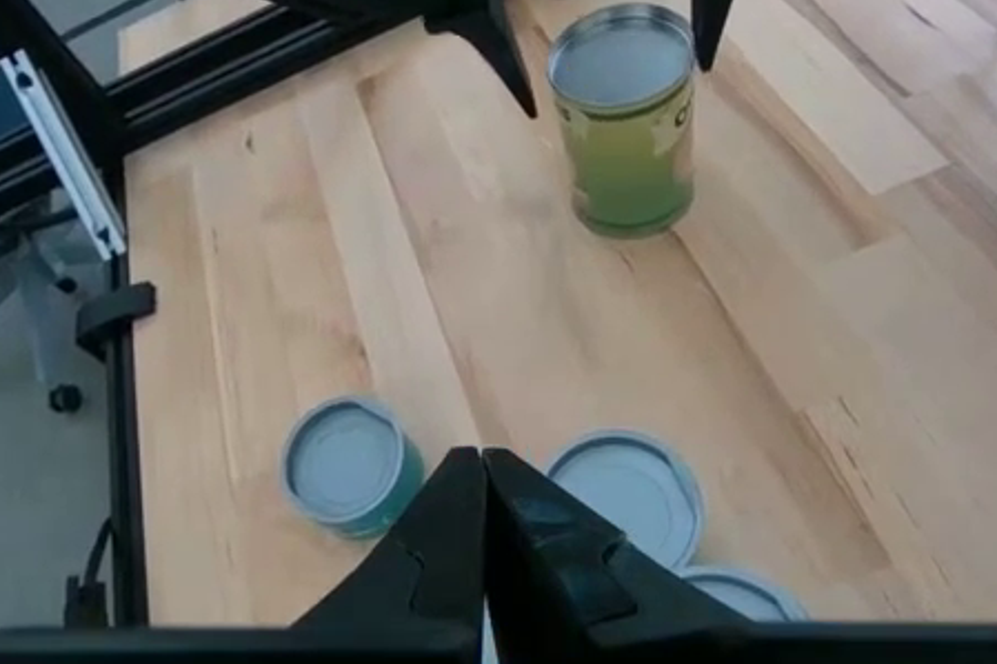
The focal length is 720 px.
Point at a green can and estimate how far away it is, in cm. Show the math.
Position in the image: (625, 54)
Edges: (621, 5), (621, 236)
Size in pixels = 236 - 5 = 231 px
Physical size: about 11.5 cm
Depth = focal length * physical size / size in pixels = 720 * 11.5 / 231 = 35.8 cm
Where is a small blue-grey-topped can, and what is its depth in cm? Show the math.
Position in the image: (351, 467)
Edges: (305, 514), (396, 423)
Size in pixels = sqrt((396 - 305)^2 + (514 - 423)^2) = 129 px
Physical size: about 6.1 cm
Depth = focal length * physical size / size in pixels = 720 * 6.1 / 129 = 34.0 cm
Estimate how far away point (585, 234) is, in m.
0.410
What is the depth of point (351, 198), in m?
0.481
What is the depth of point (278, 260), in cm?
47.3
